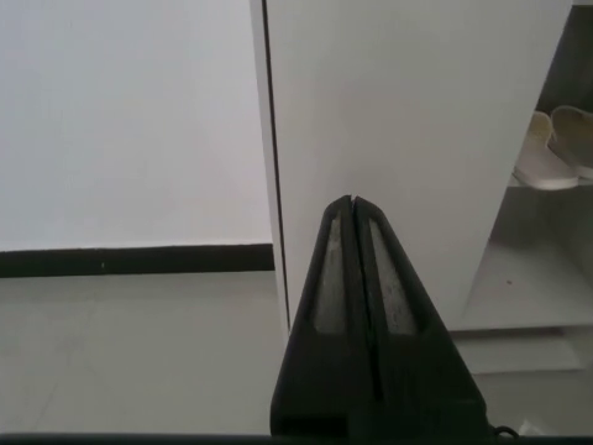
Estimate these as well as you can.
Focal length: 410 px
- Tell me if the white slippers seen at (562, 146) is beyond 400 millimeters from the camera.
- yes
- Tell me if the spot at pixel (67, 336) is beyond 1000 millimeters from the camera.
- no
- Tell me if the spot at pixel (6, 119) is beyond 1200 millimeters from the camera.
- no
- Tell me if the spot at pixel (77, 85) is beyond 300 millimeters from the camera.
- yes
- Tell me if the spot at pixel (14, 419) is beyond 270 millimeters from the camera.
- yes
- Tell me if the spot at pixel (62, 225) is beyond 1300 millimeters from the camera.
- no
